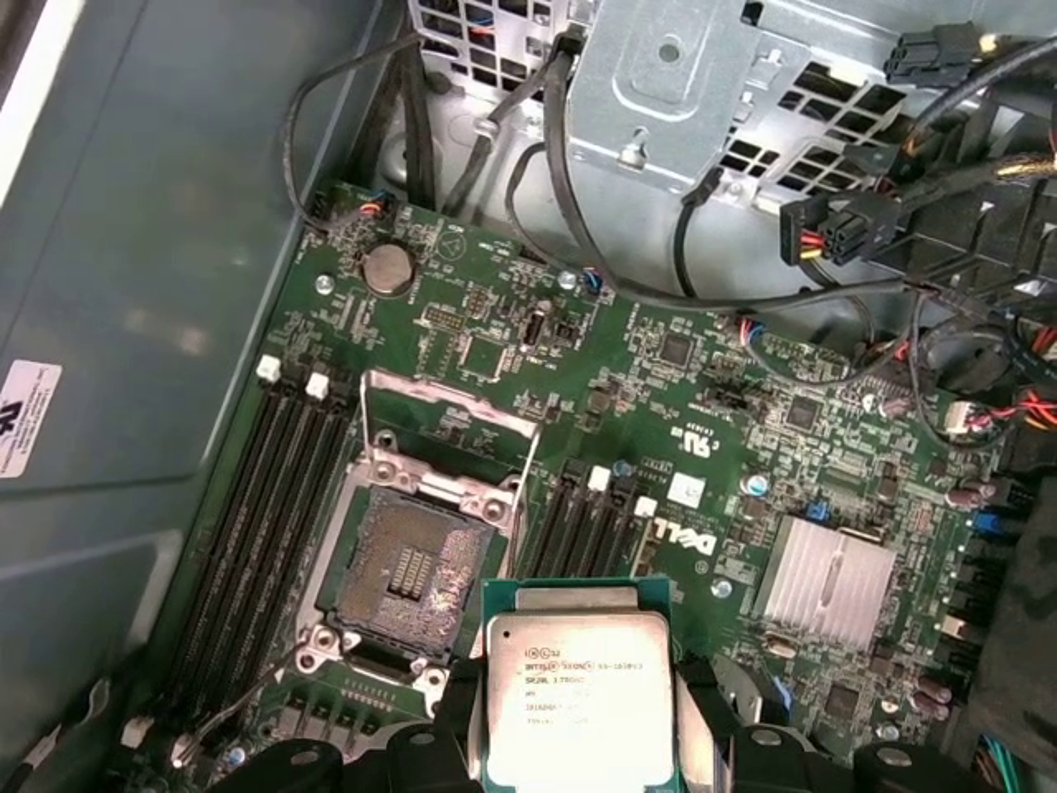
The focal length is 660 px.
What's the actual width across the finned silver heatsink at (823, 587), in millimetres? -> Roughly 46 mm
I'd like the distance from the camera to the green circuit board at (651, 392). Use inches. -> Roughly 10.6 in
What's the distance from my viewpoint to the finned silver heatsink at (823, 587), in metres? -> Roughly 0.258 m
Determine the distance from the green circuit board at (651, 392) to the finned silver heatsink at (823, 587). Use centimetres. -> Roughly 10.3 cm
